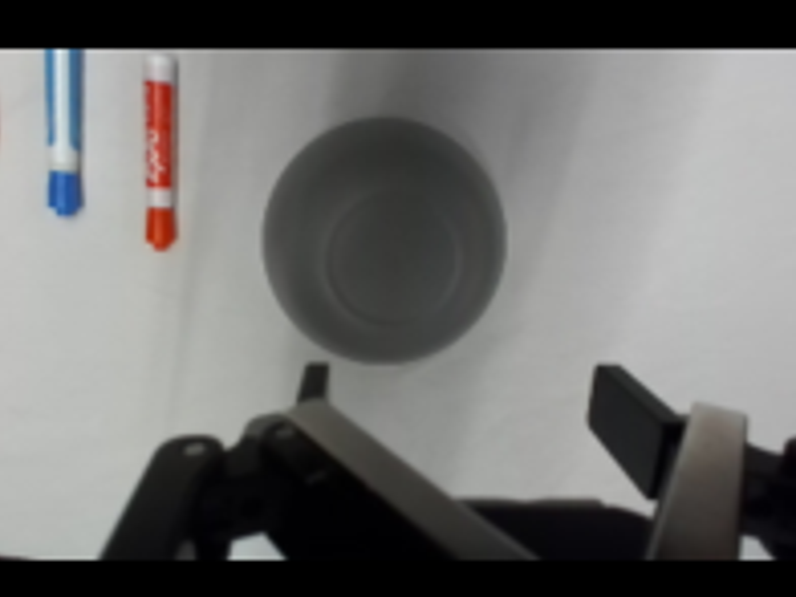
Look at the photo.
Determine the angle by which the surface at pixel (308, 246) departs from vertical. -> 65 degrees
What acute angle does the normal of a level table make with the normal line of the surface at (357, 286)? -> 3 degrees
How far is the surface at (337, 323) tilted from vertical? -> 68 degrees
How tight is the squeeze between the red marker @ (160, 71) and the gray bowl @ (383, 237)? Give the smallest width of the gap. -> 6.1 cm
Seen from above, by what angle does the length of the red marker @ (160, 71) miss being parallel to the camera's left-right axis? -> 84 degrees
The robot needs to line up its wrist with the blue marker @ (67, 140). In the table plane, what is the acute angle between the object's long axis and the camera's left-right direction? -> 82 degrees
